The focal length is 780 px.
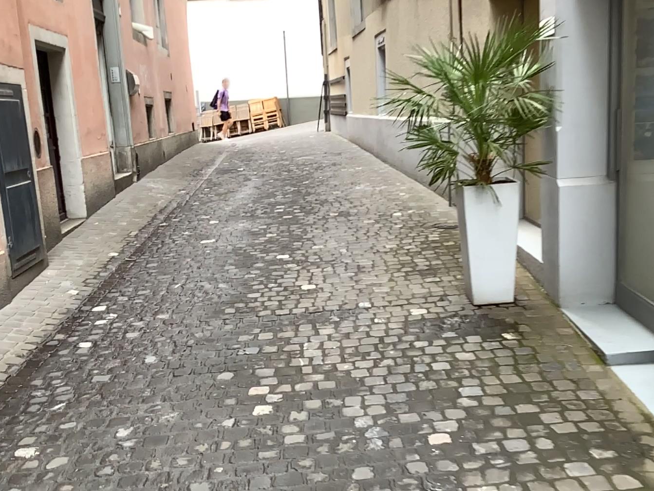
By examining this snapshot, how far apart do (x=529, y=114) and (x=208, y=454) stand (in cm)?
246

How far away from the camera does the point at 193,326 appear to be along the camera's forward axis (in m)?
4.50

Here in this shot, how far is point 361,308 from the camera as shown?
4605 millimetres

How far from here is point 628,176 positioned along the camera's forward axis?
14.1 feet

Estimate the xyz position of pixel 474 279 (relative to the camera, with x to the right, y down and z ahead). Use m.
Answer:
(0.85, 0.19, 4.46)

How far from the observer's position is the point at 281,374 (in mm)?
3706

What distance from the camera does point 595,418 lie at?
303 centimetres

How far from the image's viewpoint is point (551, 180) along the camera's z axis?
4.35 m

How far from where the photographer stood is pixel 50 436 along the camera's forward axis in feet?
10.6

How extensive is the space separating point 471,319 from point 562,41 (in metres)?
1.57

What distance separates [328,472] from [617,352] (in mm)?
1593

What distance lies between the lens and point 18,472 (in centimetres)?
296

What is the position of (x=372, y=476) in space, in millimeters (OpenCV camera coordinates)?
(160, 812, 2722)

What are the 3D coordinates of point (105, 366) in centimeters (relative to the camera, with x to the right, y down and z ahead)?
(-112, 62, 396)

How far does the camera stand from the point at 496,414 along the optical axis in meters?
3.13
